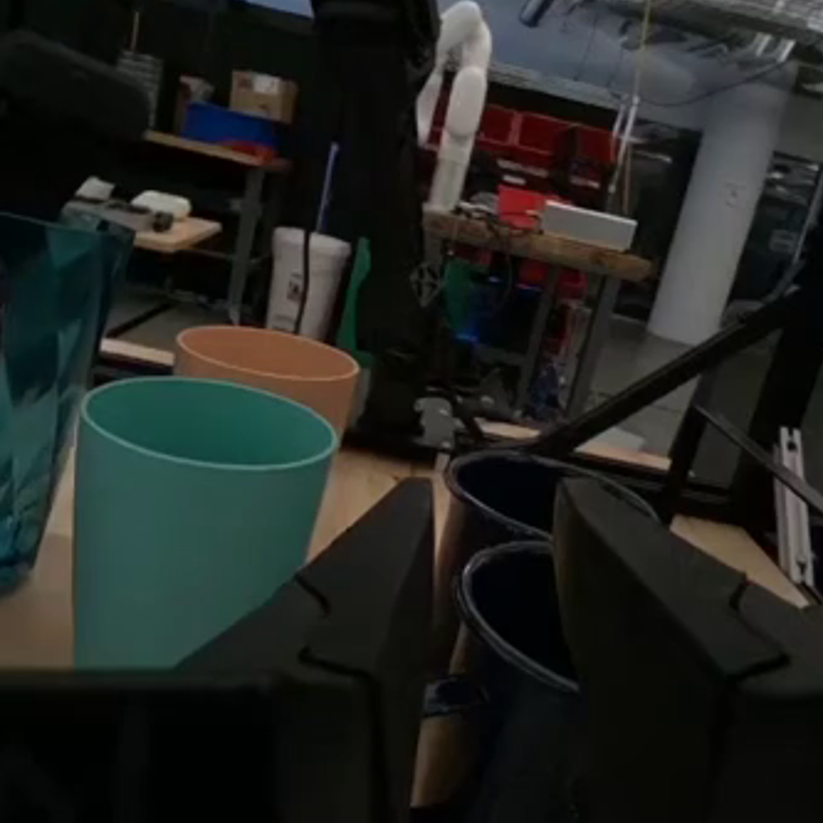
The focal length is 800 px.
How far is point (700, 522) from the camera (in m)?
0.79
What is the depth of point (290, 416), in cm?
27.6
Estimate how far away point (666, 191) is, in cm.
511.5
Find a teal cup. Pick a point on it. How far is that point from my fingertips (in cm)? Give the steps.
Where the fingertips would meet: at (509, 524), depth ≈ 11.0 cm
Teal cup: at (201, 547), depth ≈ 22.2 cm
Forward = object depth - fingertip depth = 22.2 - 11.0 = 11.2 cm
Right of the fingertips ≈ -7.5 cm
Down from the fingertips ≈ 2.6 cm
Distance = √(forward² + right² + down²) = √(11.2² + (-7.5)² + 2.6²) = 13.7 cm
